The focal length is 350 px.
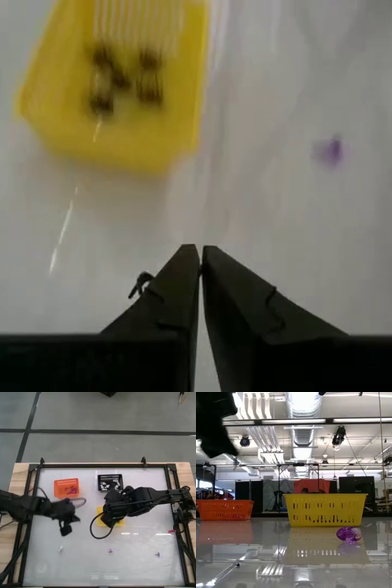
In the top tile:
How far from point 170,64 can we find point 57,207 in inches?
6.39

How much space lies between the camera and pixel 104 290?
22.2 centimetres

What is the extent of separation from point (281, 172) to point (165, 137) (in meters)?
0.101

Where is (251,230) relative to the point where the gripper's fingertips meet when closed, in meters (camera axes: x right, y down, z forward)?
(0.039, 0.005, 0.159)

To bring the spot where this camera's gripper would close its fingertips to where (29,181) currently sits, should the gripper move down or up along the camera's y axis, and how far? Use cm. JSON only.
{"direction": "up", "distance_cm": 3.1}

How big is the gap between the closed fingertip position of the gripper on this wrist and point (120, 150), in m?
0.136

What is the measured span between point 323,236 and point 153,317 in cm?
24.4

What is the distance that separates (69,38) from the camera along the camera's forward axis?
27.0 cm

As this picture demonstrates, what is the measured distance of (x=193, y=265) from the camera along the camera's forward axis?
0.090 m

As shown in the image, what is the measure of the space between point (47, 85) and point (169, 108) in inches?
3.83

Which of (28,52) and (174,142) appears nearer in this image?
(174,142)

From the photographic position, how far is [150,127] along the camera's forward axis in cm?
28.0

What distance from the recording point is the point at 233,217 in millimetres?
269

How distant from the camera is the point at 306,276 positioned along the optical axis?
0.264 m

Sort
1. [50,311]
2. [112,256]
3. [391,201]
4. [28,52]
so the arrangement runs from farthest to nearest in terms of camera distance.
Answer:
[391,201], [28,52], [112,256], [50,311]

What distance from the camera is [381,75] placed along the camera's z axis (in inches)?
15.35

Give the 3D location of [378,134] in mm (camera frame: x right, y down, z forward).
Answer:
(172, -58, 348)

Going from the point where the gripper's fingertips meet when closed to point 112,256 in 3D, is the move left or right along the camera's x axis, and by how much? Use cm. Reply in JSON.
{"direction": "left", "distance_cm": 5.7}

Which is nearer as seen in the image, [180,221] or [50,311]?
[50,311]

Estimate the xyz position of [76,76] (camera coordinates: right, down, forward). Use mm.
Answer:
(-98, -98, 283)

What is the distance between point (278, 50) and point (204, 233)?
22.1 centimetres

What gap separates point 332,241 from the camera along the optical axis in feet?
0.926

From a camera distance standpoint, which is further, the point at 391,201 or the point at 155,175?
the point at 391,201

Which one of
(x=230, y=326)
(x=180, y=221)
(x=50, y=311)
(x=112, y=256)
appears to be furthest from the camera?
(x=180, y=221)

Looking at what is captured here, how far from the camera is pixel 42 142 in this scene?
9.82 inches

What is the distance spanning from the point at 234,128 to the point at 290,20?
0.577 feet

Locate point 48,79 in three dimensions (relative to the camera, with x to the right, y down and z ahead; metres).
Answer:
(-0.104, -0.082, 0.240)
